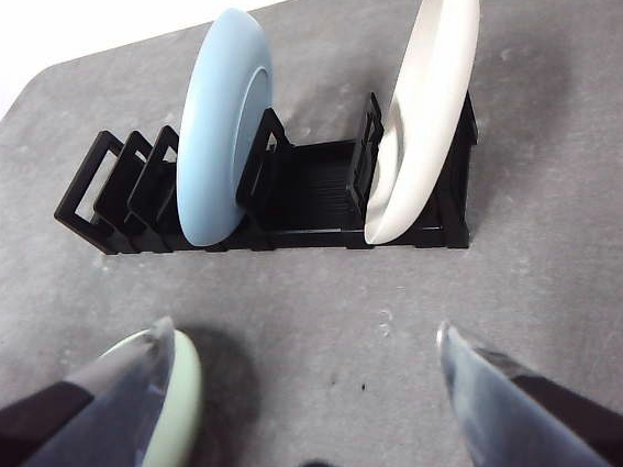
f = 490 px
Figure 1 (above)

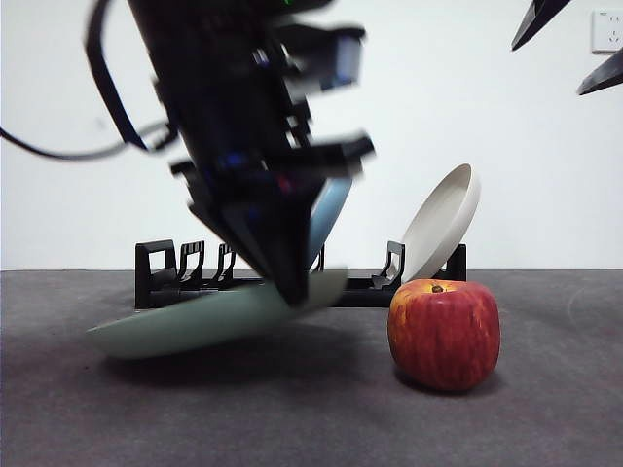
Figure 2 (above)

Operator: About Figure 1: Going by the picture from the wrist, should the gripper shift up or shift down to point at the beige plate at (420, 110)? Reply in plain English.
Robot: Should be up.
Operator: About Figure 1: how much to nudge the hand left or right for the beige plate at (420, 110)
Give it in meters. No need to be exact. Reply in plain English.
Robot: 0.06 meters to the right.
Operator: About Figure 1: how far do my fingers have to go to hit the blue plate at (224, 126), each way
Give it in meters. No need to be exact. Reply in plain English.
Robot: It needs 0.06 meters to the left, 0.02 meters up and 0.23 meters forward.
